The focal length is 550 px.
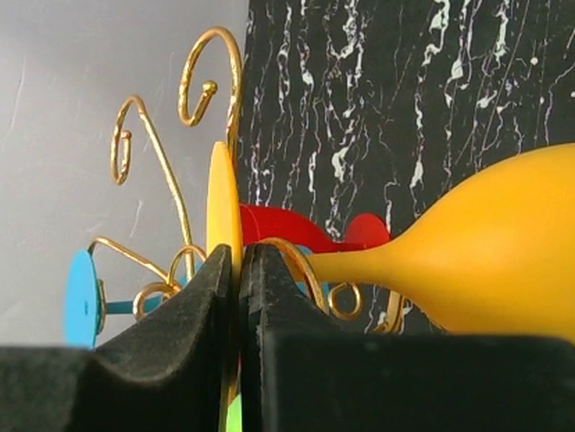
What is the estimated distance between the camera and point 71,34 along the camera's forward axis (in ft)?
2.424

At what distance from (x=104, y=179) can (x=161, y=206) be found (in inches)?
3.84

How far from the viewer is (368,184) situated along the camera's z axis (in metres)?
0.619

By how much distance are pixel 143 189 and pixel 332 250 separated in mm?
386

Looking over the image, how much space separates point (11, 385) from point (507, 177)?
0.159 meters

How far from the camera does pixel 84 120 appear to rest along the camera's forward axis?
30.02 inches

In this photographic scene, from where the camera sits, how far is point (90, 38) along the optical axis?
0.755 meters

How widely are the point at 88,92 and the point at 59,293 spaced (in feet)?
0.951

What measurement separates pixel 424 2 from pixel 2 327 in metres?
0.672

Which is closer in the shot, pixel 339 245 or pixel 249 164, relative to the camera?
pixel 339 245

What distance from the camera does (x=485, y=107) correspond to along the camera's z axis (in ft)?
1.636

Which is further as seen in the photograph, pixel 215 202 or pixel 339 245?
pixel 339 245

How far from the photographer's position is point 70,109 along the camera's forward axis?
751 mm

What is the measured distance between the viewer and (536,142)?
45.8 cm

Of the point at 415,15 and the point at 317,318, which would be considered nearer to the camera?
the point at 317,318

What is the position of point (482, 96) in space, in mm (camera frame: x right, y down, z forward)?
(179, -110, 502)

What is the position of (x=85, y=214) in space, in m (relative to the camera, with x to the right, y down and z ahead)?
(-0.292, -0.002, 0.780)

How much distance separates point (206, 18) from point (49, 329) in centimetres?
52.6

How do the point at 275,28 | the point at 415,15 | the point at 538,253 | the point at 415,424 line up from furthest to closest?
the point at 275,28
the point at 415,15
the point at 538,253
the point at 415,424

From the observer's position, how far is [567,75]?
43.8cm

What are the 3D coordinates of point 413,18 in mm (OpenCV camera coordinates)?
(134, -210, 574)

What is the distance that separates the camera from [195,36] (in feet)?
2.705

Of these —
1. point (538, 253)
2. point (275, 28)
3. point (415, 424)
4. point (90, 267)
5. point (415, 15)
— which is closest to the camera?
point (415, 424)
